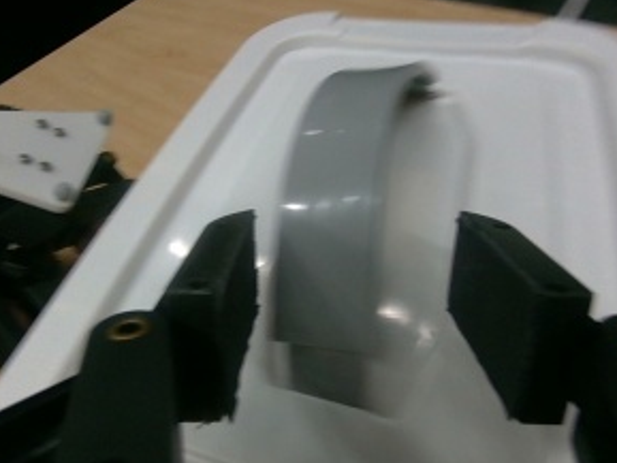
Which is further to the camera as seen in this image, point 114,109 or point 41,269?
point 114,109

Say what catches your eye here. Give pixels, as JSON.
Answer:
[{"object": "lid", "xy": [560, 133]}, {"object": "grey arched handle", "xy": [342, 237]}]

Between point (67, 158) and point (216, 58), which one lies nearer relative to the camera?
point (67, 158)

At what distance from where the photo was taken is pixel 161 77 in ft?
1.503

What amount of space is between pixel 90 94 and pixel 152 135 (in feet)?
0.363

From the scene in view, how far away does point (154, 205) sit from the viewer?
23.0cm

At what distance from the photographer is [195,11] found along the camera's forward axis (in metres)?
0.543

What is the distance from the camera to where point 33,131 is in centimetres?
19.1

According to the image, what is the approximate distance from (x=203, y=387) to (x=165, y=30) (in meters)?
0.532

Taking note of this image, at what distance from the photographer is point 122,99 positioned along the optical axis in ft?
1.450

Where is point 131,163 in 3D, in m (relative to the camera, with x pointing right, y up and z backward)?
(-0.145, 0.056, -0.379)

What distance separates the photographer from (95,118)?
213 mm

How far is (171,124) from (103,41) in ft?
0.674

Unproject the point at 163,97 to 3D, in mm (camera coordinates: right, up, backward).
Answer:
(-136, 127, -435)

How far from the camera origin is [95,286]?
0.204 meters

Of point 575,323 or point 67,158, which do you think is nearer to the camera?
point 575,323

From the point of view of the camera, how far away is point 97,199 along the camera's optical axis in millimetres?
248

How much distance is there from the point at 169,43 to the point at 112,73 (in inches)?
2.78
